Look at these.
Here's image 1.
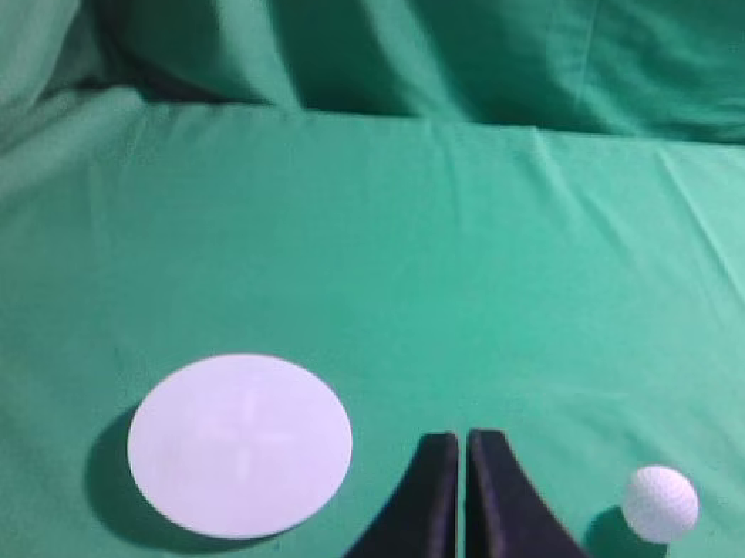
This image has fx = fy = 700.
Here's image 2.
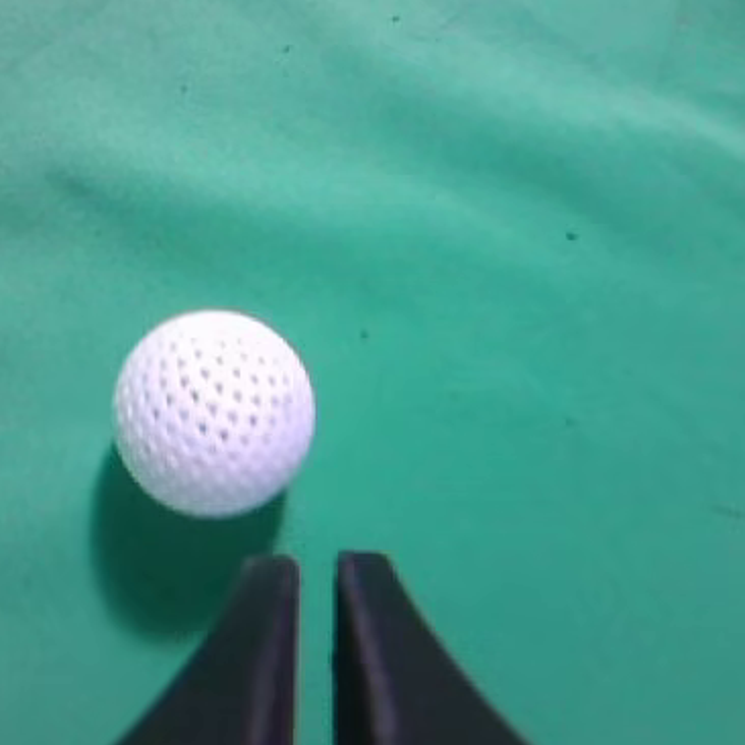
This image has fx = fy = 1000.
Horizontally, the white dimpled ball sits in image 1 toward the right.
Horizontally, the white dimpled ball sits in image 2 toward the left.
